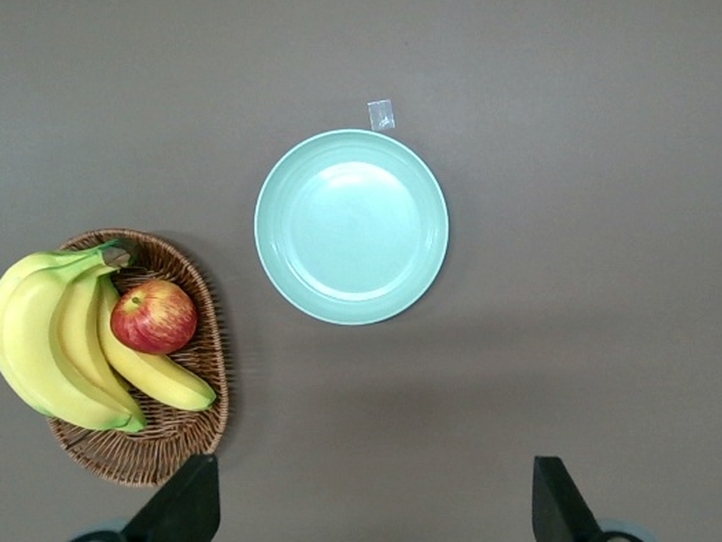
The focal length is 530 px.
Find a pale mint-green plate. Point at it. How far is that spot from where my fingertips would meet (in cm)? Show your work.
Where the fingertips would meet: at (377, 467), depth: about 16.4 cm
Pale mint-green plate: at (349, 215), depth: about 55.5 cm
Ahead = object depth - fingertip depth = 55.5 - 16.4 = 39.1 cm
Right of the fingertips: about -5.3 cm
Down from the fingertips: about -11.5 cm
Total distance = sqrt(ahead^2 + right^2 + down^2) = sqrt(39.1^2 + (-5.3)^2 + (-11.5)^2) = 41.1 cm
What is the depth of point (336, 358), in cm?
58.0
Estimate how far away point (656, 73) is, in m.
0.53
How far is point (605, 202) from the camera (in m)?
0.55
